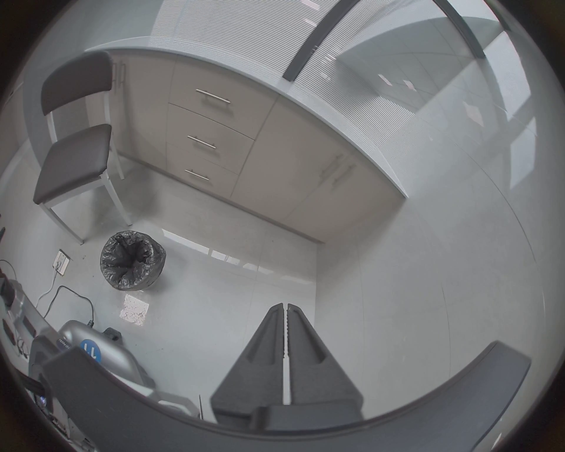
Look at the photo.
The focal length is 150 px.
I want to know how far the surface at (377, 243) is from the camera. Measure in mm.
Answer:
761
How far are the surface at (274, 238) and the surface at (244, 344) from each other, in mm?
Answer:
714
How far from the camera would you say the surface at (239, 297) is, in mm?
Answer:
801
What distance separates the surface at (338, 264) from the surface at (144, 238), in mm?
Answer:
1080
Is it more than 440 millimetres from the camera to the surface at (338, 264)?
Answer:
Yes
